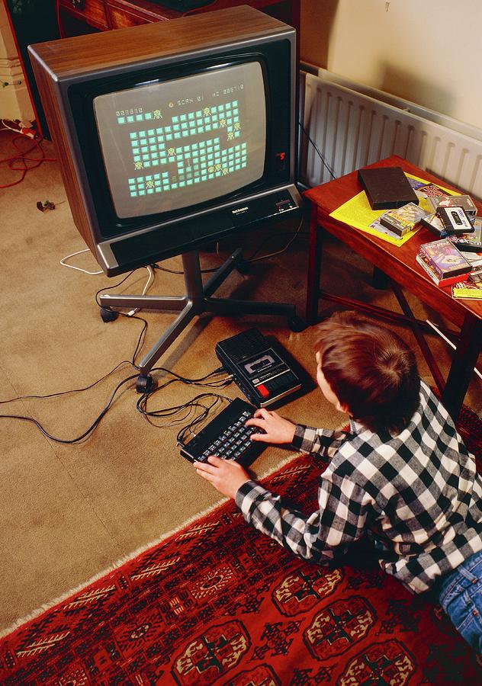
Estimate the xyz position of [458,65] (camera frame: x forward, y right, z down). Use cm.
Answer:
(184, 69, -88)

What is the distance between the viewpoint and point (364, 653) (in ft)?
4.28

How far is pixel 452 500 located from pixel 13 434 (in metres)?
1.28

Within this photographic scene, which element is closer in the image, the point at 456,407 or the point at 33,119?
the point at 456,407

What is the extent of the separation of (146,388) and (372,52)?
1.45 m

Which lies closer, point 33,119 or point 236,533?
point 236,533

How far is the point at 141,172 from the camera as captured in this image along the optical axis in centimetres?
152

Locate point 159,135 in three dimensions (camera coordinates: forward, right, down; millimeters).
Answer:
(1479, -210, -532)

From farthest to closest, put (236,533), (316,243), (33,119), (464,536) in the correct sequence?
(33,119) > (316,243) > (236,533) > (464,536)

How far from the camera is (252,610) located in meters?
1.38

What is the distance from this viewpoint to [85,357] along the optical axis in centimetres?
200

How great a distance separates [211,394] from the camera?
1.86 metres

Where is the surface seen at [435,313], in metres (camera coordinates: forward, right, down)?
(2.12, 0.72, -0.11)

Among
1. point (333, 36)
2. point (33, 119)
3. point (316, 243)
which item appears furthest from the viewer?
point (33, 119)

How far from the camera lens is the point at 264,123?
1.63 meters

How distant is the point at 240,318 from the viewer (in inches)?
84.1

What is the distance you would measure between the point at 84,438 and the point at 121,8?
4.76ft

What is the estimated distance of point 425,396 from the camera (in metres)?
1.24

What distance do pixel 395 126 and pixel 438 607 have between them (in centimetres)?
154

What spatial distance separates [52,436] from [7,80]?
2304 mm

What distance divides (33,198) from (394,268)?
192 cm

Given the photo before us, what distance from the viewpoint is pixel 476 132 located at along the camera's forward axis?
1.87m

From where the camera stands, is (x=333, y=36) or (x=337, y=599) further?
(x=333, y=36)
